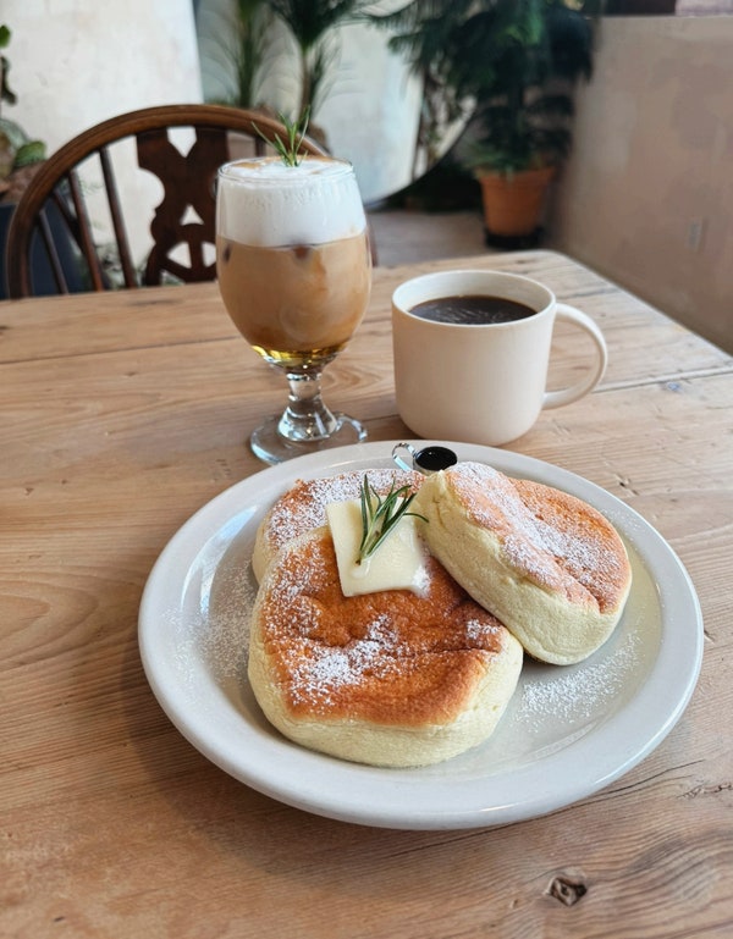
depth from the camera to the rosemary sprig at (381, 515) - 19.4in
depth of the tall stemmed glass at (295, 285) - 25.0in
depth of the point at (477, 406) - 25.6in
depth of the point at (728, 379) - 29.7in
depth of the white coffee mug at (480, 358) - 24.9in
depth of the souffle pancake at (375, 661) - 17.7in
